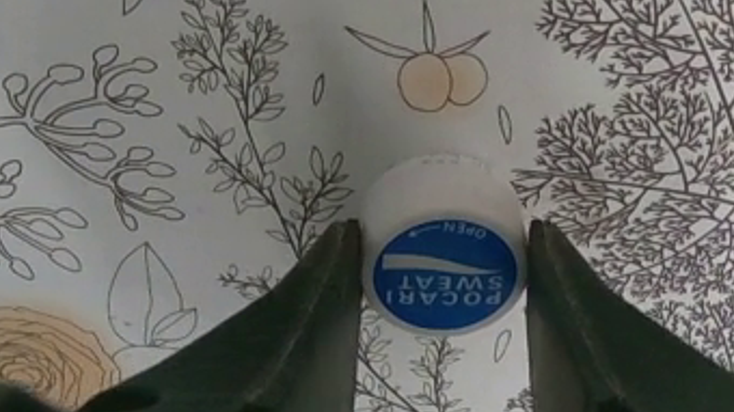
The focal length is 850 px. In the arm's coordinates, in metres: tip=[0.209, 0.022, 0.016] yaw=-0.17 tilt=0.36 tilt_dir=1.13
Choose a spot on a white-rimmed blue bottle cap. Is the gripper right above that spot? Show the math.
White-rimmed blue bottle cap: at (441, 218)
Where the gripper would land: (446, 239)
Error right in the picture ≈ -0.001 m
Error up in the picture ≈ 0.013 m
Picture right, in the arm's axes = (cos(yaw), sin(yaw)) = (cos(-0.17), sin(-0.17)) = (0.986, -0.169)
Picture up, in the arm's axes = (-sin(yaw), cos(yaw)) = (0.169, 0.986)
Move = error right × picture right + error up × picture up = -0.001 × (0.986, -0.169) + 0.013 × (0.169, 0.986) = (0.001, 0.013) m
Target = tip + move = (0.209, 0.022) + (0.001, 0.013) = (0.210, 0.035) m
Length of the move = √(0.001² + 0.013²) = 0.013 m
Lined up (within 0.02 m)? 0.013 < 0.02, so yes
